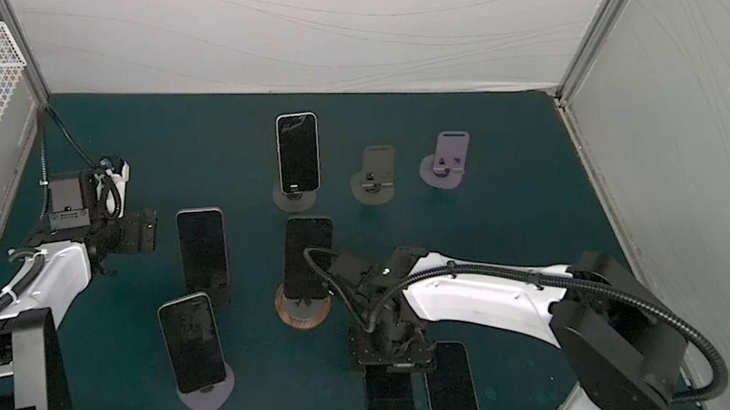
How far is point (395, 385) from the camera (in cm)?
84.5
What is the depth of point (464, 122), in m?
1.226
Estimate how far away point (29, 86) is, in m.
1.220
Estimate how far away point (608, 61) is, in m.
1.149
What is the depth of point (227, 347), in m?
0.910
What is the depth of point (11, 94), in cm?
78.5
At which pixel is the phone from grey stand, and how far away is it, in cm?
(448, 375), 83.8 cm
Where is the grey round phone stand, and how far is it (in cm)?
(372, 184), 103.9 cm
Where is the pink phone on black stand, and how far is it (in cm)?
(205, 266), 86.9 cm
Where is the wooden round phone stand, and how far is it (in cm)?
(302, 313), 91.2 cm
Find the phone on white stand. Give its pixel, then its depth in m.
(299, 166), 1.011 m
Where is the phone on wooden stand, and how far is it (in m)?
(308, 247), 0.796 m
